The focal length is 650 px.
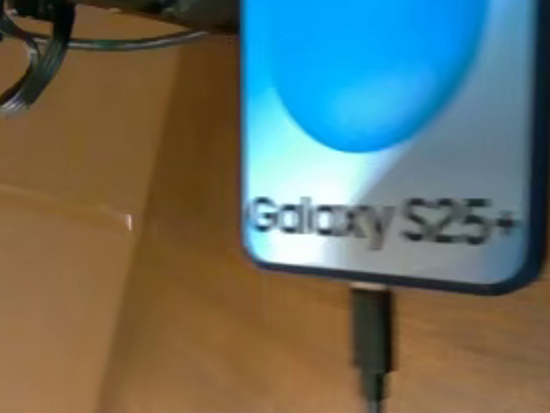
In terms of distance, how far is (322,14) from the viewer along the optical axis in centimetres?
14.5

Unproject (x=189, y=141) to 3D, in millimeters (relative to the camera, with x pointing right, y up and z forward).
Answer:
(-105, 78, 805)

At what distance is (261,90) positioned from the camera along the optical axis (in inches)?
6.21

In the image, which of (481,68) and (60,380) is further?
(60,380)

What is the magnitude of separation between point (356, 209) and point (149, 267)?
71.9cm

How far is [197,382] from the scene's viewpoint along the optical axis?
2.002 ft

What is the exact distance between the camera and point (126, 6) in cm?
18.1

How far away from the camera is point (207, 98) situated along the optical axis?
0.781m

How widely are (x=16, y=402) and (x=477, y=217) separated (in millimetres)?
880

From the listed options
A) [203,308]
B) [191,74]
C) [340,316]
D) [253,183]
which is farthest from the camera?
[191,74]

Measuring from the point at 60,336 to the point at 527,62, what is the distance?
86.2cm

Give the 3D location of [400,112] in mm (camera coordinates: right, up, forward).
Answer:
(25, 19, 132)

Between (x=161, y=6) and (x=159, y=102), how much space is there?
74.5cm

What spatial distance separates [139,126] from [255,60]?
0.777m

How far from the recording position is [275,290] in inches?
20.49

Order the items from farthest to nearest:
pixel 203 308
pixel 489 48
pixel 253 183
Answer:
1. pixel 203 308
2. pixel 253 183
3. pixel 489 48

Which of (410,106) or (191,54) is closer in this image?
(410,106)

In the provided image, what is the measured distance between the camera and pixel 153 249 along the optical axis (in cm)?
83.2

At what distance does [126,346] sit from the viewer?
842mm

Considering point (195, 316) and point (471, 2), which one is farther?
point (195, 316)

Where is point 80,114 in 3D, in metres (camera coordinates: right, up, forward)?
(-0.262, 0.123, 0.880)

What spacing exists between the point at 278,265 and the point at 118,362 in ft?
2.510

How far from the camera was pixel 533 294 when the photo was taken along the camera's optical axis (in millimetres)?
298
